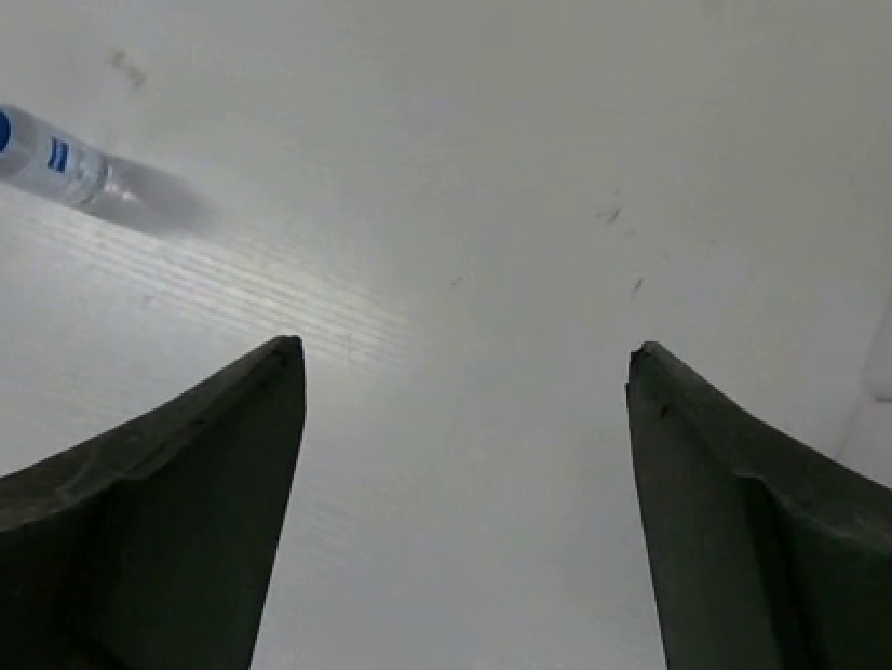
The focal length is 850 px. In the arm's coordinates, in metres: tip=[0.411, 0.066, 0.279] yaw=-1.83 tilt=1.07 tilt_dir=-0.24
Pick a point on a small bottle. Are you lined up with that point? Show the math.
Small bottle: at (5, 141)
Where the gripper would land if lowered vertically: (507, 395)
Error right in the image ≈ -0.198 m
Error up in the image ≈ 0.095 m
Image right, in the arm's axes = (cos(yaw), sin(yaw)) = (cos(-1.83), sin(-1.83)) = (-0.256, -0.967)
Image up, in the arm's axes = (-sin(yaw), cos(yaw)) = (0.967, -0.256)
Move = error right · image right + error up · image up = -0.198 · (-0.256, -0.967) + 0.095 · (0.967, -0.256) = (0.143, 0.167) m
Target = tip + move = (0.411, 0.066) + (0.143, 0.167) = (0.554, 0.233) m
Length of the move = √(0.143² + 0.167²) = 0.220 m
Lined up (within 0.02 m)? 0.220 ≥ 0.02, so no
